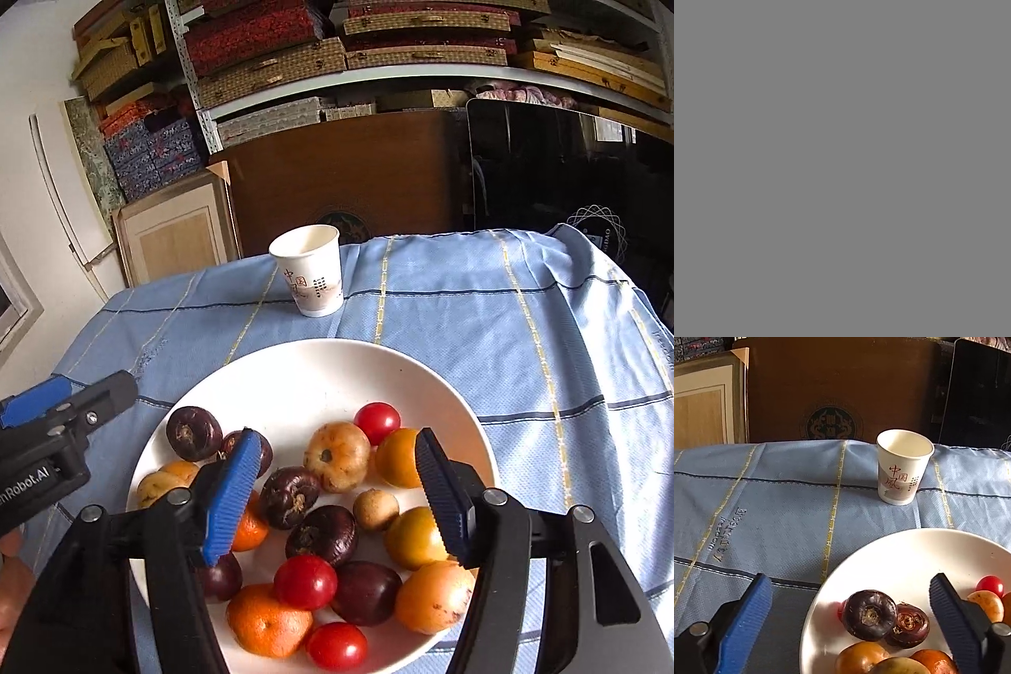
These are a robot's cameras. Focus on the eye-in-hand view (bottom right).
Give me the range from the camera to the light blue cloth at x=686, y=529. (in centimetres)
Depth: 30 centimetres.
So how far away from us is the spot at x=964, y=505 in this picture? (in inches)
About 14 inches.
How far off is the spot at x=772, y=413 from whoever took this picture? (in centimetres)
Close to 109 centimetres.
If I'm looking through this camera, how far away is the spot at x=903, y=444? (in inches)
13 inches or so.
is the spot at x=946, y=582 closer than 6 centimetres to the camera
No
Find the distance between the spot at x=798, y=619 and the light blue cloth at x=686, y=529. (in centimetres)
I'd say 20 centimetres.
